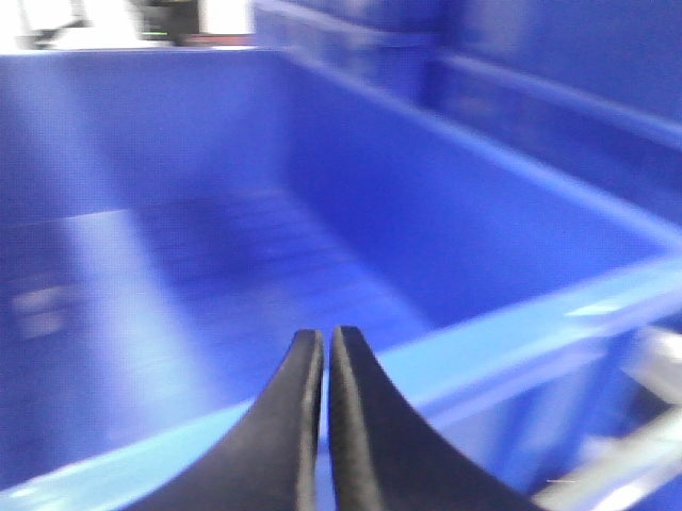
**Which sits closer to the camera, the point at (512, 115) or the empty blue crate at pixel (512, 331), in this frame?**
empty blue crate at pixel (512, 331)

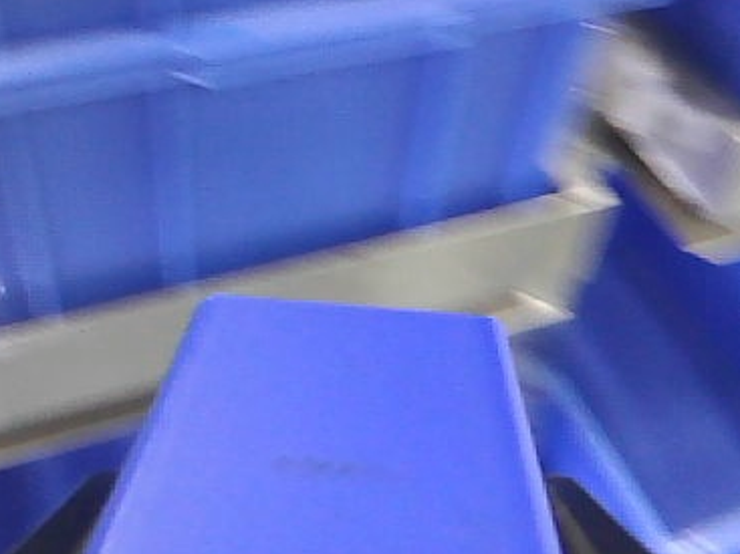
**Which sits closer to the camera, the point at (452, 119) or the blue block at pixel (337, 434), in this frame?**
blue block at pixel (337, 434)

